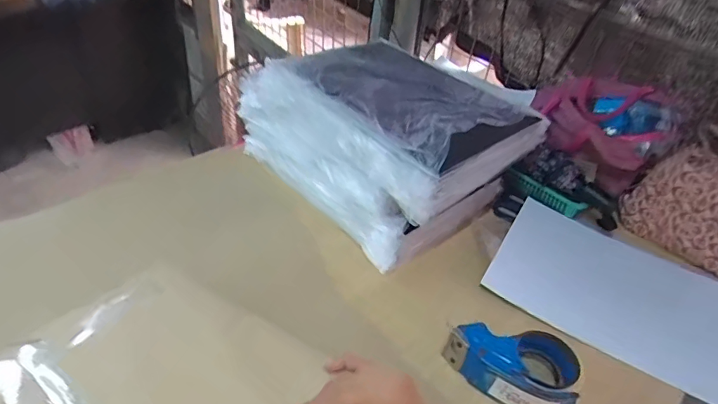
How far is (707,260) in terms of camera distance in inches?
33.79

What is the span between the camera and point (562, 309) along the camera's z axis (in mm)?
1053

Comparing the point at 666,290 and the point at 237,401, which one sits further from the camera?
the point at 666,290

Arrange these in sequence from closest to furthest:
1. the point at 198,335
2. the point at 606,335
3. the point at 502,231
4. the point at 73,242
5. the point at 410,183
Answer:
the point at 198,335 < the point at 410,183 < the point at 73,242 < the point at 502,231 < the point at 606,335

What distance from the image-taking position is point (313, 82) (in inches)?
30.65

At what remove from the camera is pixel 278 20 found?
1.890 metres

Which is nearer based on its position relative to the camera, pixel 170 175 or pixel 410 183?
pixel 410 183

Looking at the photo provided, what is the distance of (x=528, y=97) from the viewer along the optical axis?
112.2 cm

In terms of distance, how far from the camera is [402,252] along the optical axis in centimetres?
75.2

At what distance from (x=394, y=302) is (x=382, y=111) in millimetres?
291

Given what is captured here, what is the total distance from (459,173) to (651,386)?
389mm

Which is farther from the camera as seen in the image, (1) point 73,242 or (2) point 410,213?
(1) point 73,242

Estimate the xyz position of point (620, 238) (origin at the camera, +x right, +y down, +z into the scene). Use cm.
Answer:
(49.6, 6.9, 92.3)

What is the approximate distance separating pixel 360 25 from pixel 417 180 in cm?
87.6

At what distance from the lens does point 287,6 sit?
1.780 m

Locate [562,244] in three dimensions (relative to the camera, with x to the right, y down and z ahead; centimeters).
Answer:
(40.8, 8.6, 97.5)

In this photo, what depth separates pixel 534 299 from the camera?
1063 mm

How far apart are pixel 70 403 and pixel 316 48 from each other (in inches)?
56.84

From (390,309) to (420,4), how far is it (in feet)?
2.807

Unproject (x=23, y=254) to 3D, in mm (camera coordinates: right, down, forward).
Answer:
(-514, 80, 746)

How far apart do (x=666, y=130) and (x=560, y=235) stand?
324 mm

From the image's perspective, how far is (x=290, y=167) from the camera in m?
0.896

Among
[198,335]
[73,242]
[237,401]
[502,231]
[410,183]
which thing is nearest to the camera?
[237,401]
